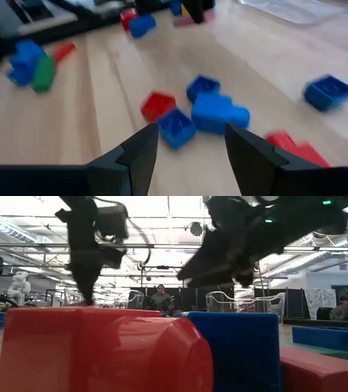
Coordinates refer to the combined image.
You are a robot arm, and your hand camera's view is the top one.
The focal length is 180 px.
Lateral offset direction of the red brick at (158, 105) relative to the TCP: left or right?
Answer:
For the red brick at (158, 105), it's left.
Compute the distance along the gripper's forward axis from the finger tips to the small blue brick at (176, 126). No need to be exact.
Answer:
It's 3 inches.
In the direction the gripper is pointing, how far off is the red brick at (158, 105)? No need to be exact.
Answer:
About 4 inches.
